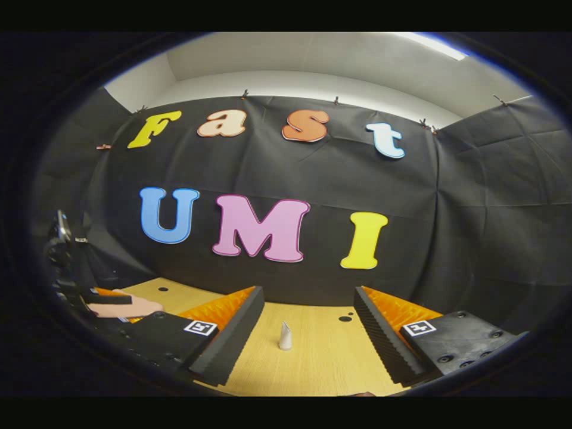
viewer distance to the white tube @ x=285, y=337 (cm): 39.2
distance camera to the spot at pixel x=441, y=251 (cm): 57.9
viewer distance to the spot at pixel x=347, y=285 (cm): 66.6
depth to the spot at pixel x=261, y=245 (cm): 68.4
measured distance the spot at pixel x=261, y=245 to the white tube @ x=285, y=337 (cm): 39.6
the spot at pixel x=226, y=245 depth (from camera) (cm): 68.7
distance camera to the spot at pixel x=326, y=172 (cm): 68.1
